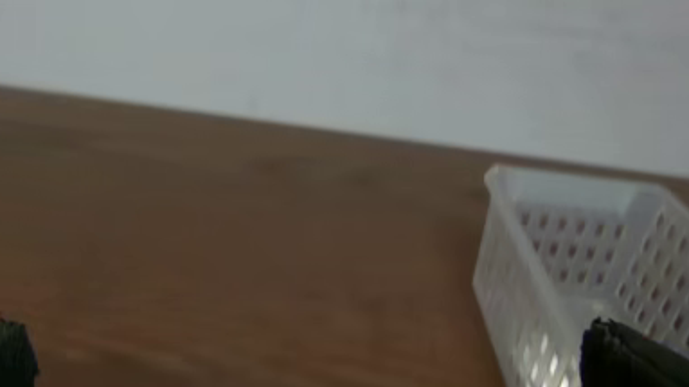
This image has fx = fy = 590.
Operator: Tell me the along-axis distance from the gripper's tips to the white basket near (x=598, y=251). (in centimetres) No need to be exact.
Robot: 27 cm.
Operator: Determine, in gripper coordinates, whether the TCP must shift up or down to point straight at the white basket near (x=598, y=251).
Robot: Down.
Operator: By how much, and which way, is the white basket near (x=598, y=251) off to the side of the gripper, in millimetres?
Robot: Right by 213 mm.
